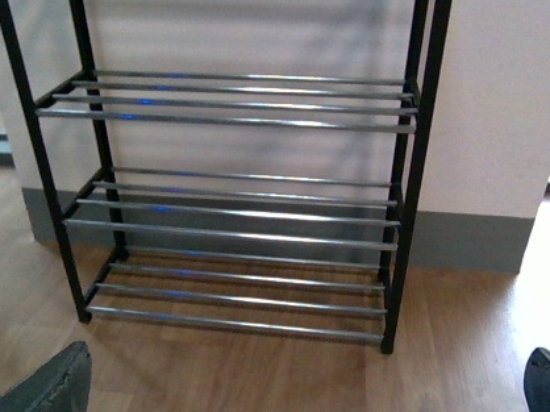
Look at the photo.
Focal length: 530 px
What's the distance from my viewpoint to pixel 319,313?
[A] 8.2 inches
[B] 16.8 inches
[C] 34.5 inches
C
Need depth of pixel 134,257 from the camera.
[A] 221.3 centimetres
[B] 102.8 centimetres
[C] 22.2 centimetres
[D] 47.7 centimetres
B
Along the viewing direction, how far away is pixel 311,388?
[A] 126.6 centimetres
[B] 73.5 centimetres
B
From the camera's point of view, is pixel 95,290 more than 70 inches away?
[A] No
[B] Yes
A
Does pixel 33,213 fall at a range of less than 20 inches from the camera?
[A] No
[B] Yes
A
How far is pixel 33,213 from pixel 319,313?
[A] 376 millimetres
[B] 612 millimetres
B
